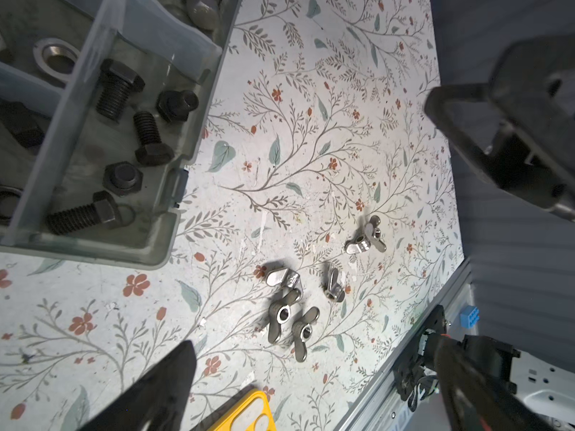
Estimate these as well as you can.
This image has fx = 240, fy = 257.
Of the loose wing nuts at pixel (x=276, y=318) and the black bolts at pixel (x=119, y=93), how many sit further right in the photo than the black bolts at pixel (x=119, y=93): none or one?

One

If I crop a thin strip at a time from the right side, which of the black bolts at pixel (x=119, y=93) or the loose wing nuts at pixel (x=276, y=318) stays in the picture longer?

The black bolts

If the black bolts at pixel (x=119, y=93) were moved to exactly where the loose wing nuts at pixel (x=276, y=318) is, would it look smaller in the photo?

Yes

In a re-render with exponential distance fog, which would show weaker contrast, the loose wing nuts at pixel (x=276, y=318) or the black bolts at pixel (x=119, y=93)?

The loose wing nuts

